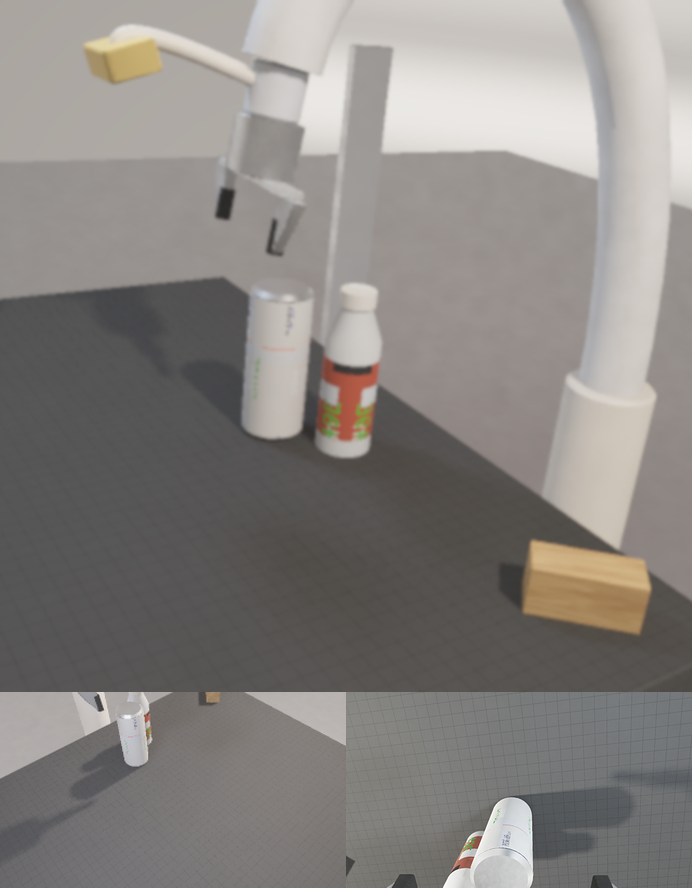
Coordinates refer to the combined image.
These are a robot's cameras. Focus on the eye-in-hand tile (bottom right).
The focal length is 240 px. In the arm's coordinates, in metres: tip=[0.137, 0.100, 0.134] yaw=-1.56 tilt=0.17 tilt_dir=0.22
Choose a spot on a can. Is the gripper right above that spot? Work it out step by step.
Can: at (505, 848)
Where the gripper would land: (517, 792)
Gap right in the picture: about -0.003 m
Gap up in the picture: about -0.006 m
Picture right, in the arm's axes = (cos(yaw), sin(yaw)) = (cos(-1.56), sin(-1.56)) = (0.011, -1.000)
Picture up, in the arm's axes = (-sin(yaw), cos(yaw)) = (1.000, 0.011)
Move = gap right * picture right + gap up * picture up = -0.003 * (0.011, -1.000) + (-0.006) * (1.000, 0.011) = (-0.006, 0.003) m
Goal = tip + move = (0.137, 0.100) + (-0.006, 0.003) = (0.131, 0.103) m
Length of the move = sqrt((-0.006)^2 + 0.003^2) = 0.007 m
Lined up (within 0.02 m)? 0.007 < 0.02, so yes
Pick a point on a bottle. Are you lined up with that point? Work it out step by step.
Bottle: at (464, 863)
Where the gripper would land: (517, 792)
Gap right in the picture: about -0.055 m
Gap up in the picture: about -0.057 m
Picture right, in the arm's axes = (cos(yaw), sin(yaw)) = (cos(-1.56), sin(-1.56)) = (0.011, -1.000)
Picture up, in the arm's axes = (-sin(yaw), cos(yaw)) = (1.000, 0.011)
Move = gap right * picture right + gap up * picture up = -0.055 * (0.011, -1.000) + (-0.057) * (1.000, 0.011) = (-0.058, 0.054) m
Goal = tip + move = (0.137, 0.100) + (-0.058, 0.054) = (0.079, 0.154) m
Length of the move = sqrt((-0.058)^2 + 0.054^2) = 0.079 m
Lined up (within 0.02 m)? 0.079 >= 0.02, so no
